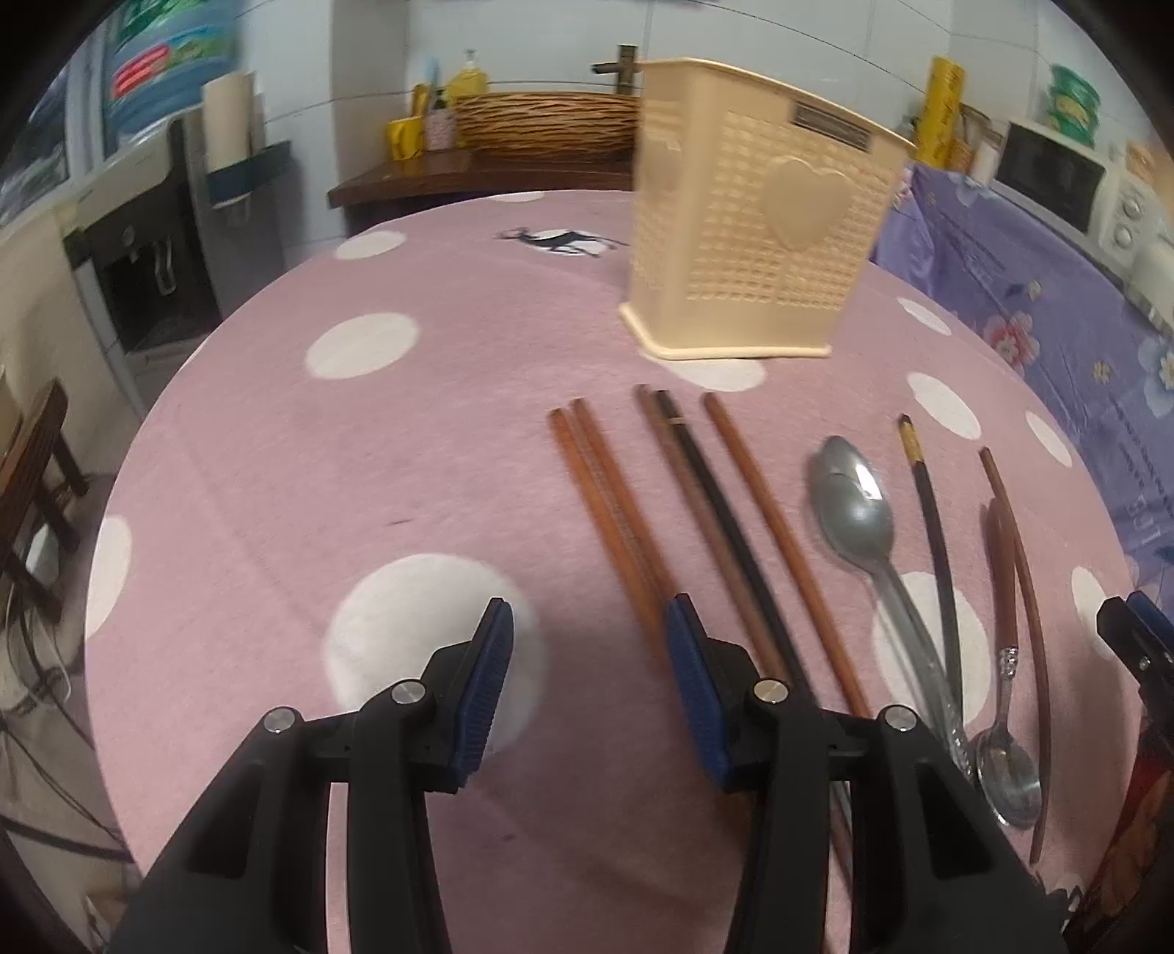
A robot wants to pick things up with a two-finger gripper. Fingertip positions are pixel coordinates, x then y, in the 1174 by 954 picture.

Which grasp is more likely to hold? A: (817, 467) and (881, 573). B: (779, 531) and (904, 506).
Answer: B

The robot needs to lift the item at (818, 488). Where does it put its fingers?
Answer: [[781, 522], [899, 503]]

